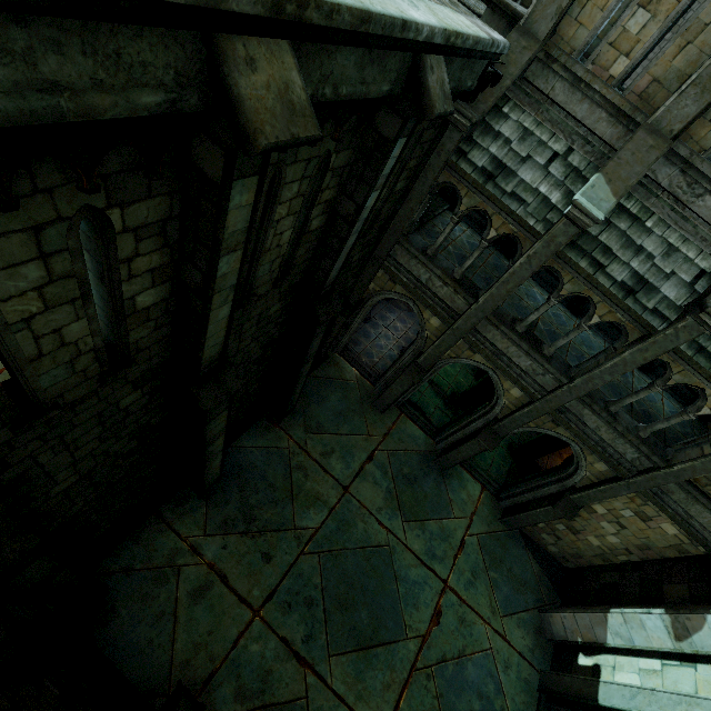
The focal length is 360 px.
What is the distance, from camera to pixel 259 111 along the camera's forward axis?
2551 mm

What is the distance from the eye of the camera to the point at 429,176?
848 centimetres

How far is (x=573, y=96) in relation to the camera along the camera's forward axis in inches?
294

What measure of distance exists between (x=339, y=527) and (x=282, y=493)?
2018 millimetres

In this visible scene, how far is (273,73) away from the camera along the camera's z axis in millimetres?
2652

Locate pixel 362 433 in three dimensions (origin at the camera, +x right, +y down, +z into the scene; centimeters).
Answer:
(26, 286, 1297)

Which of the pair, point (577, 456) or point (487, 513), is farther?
point (487, 513)

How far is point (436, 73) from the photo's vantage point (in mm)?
4711

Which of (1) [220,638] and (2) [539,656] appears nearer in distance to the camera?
(1) [220,638]

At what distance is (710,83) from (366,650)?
14324 mm

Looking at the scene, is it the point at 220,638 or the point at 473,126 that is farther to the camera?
the point at 220,638

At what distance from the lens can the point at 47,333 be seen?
336 centimetres

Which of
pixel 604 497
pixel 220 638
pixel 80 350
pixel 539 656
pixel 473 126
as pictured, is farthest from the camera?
pixel 539 656

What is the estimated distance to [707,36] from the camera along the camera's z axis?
20.3ft

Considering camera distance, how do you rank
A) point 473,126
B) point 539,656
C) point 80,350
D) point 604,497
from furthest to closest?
point 539,656
point 604,497
point 473,126
point 80,350

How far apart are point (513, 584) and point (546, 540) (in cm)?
210

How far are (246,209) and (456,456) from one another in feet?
37.6

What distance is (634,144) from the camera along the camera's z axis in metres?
6.98

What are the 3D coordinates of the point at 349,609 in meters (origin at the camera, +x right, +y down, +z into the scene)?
(-0.17, 6.99, 9.79)

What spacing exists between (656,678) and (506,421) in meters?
6.97

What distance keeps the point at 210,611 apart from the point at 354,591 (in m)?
3.83

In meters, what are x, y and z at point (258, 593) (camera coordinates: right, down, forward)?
(-2.50, 6.13, 9.14)

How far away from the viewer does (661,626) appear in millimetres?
9016
